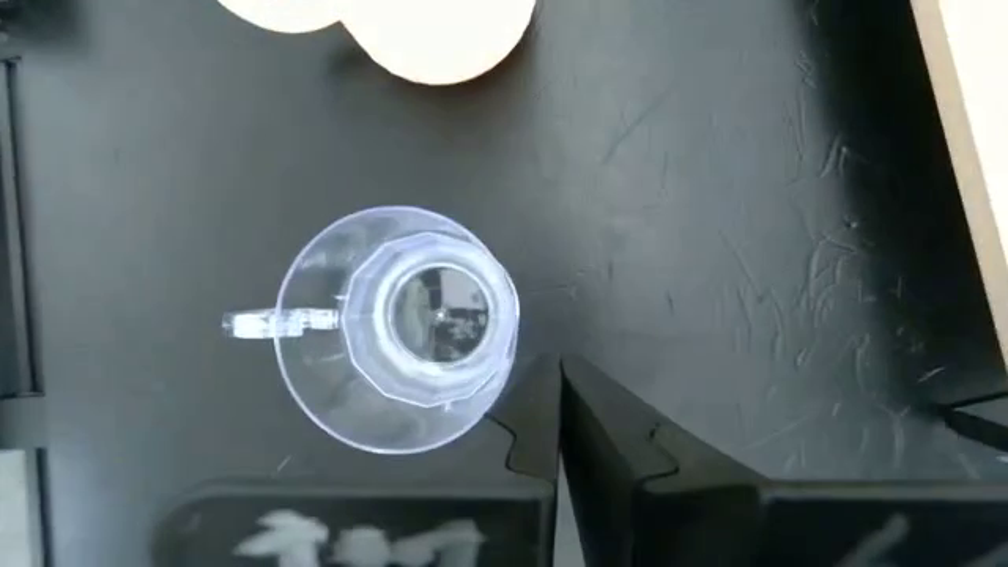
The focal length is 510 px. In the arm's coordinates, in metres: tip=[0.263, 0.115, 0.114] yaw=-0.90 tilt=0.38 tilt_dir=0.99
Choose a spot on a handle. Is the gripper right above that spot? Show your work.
Handle: pixel (237, 323)
Where the gripper would land: (564, 330)
Error right in the image ≈ -0.153 m
Error up in the image ≈ 0.002 m
Image right, in the arm's axes = (cos(yaw), sin(yaw)) = (cos(-0.90), sin(-0.90)) = (0.622, -0.783)
Image up, in the arm's axes = (-sin(yaw), cos(yaw)) = (0.783, 0.622)
Move = error right × image right + error up × image up = -0.153 × (0.622, -0.783) + 0.002 × (0.783, 0.622) = (-0.094, 0.121) m
Target = tip + move = (0.263, 0.115) + (-0.094, 0.121) = (0.169, 0.236) m
Distance to move = √((-0.094)² + 0.121²) = 0.153 m
Lined up (within 0.02 m)? 0.153 ≥ 0.02, so no
